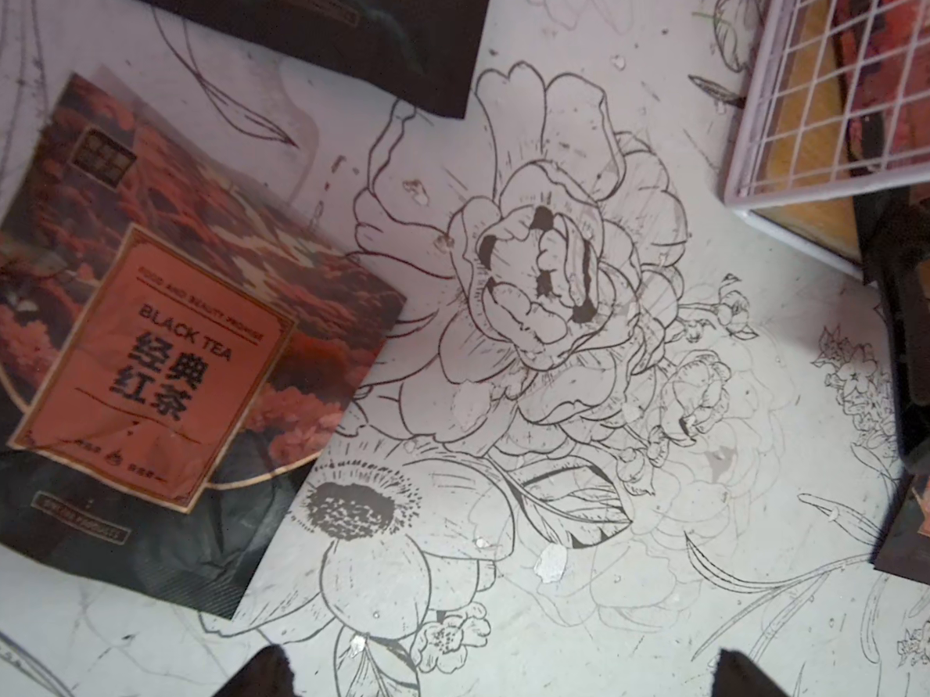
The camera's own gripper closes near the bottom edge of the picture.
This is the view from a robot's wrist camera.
sideways offset the tea bag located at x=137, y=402 vs gripper
Answer in m.
0.081 meters to the left
Give me the depth of the tea bag. Answer in m.
0.115 meters
From what the wrist cam shows, up or down to be dead-on the tea bag?
Up
